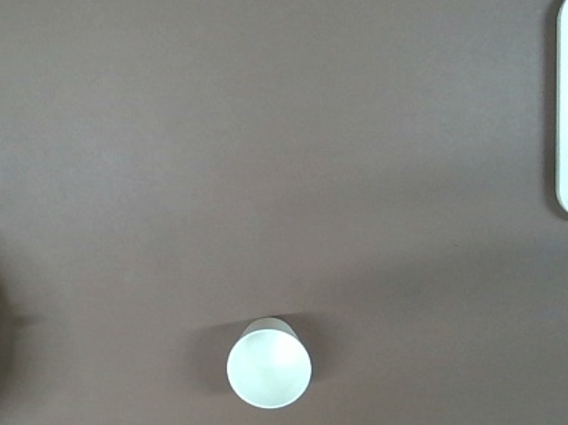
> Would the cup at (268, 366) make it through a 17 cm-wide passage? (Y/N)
Y.
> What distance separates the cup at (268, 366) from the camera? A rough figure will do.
50 cm.
